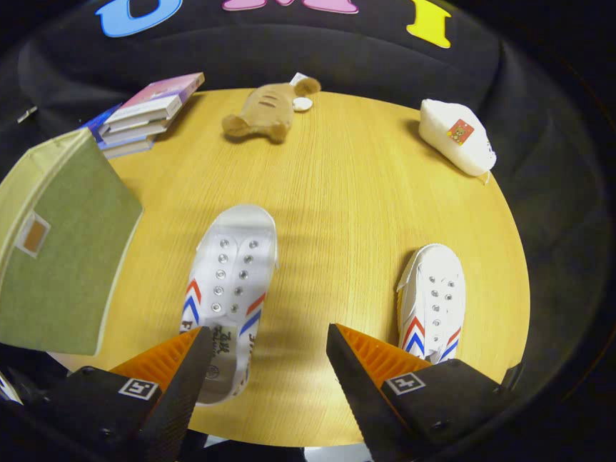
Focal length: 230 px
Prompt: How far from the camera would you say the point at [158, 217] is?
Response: about 28 cm

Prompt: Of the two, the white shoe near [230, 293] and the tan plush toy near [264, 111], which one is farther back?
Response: the tan plush toy

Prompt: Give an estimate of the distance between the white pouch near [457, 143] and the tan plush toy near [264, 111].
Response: about 36 cm

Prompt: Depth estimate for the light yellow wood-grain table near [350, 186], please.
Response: about 34 cm

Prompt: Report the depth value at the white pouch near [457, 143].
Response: about 34 cm

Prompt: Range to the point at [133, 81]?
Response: about 47 cm

